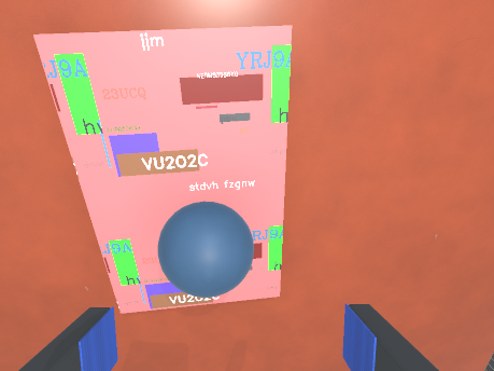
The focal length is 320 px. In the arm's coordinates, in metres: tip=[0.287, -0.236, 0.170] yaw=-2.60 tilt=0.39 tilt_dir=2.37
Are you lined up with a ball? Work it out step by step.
Ball: pixel (206, 249)
Going straight down, the gripper lands at: (217, 222)
Error right in the picture ≈ -0.008 m
Error up in the picture ≈ -0.011 m
Picture right, in the arm's axes = (cos(yaw), sin(yaw)) = (cos(-2.60), sin(-2.60)) = (-0.857, -0.516)
Picture up, in the arm's axes = (-sin(yaw), cos(yaw)) = (0.516, -0.857)
Move = error right × picture right + error up × picture up = -0.008 × (-0.857, -0.516) + (-0.011) × (0.516, -0.857) = (0.001, 0.014) m
Goal = tip + move = (0.287, -0.236) + (0.001, 0.014) = (0.288, -0.222) m
Length of the move = √(0.001² + 0.014²) = 0.014 m
Lined up (within 0.02 m)? 0.014 < 0.02, so yes
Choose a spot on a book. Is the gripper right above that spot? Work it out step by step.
Book: pixel (174, 143)
Going straight down, the gripper lands at: (217, 222)
Error right in the picture ≈ -0.024 m
Error up in the picture ≈ 0.036 m
Picture right, in the arm's axes = (cos(yaw), sin(yaw)) = (cos(-2.60), sin(-2.60)) = (-0.857, -0.516)
Picture up, in the arm's axes = (-sin(yaw), cos(yaw)) = (0.516, -0.857)
Move = error right × picture right + error up × picture up = -0.024 × (-0.857, -0.516) + 0.036 × (0.516, -0.857) = (0.039, -0.018) m
Goal = tip + move = (0.287, -0.236) + (0.039, -0.018) = (0.326, -0.254) m
Length of the move = √(0.039² + (-0.018)²) = 0.043 m
Lined up (within 0.02 m)? 0.043 ≥ 0.02, so no
